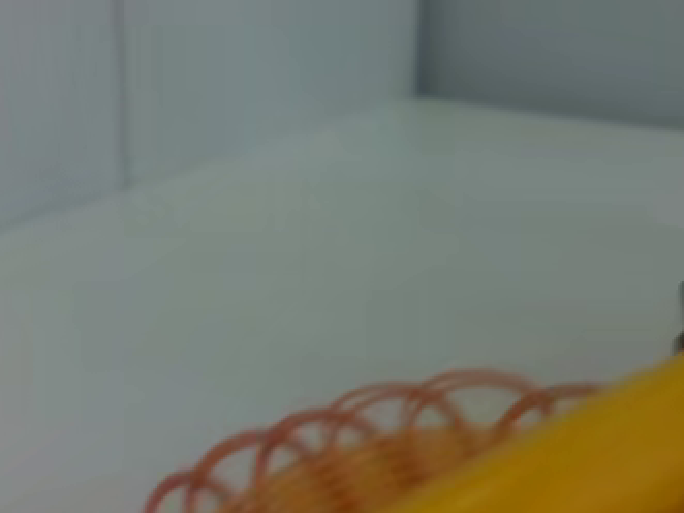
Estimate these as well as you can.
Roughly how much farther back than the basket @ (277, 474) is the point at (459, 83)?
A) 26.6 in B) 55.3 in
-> A
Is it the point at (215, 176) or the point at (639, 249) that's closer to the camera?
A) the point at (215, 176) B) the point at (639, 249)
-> B
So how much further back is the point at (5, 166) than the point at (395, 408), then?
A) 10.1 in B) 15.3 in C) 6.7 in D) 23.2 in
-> C
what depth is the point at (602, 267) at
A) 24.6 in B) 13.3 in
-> A
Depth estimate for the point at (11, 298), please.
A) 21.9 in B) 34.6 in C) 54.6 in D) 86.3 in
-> A
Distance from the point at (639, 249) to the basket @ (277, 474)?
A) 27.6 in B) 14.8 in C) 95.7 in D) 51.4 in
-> B
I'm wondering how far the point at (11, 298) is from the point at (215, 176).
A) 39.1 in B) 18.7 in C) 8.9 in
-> C
